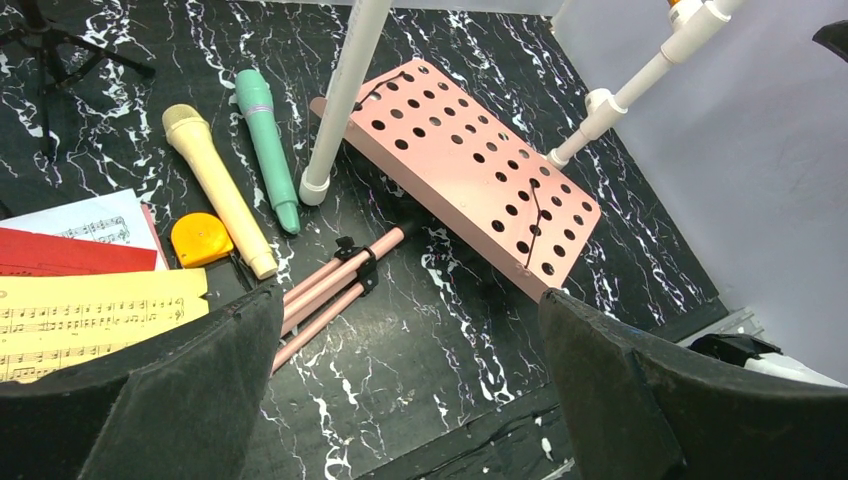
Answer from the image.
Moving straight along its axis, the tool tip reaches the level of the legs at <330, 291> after 19.1 cm.
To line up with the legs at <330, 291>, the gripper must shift left.
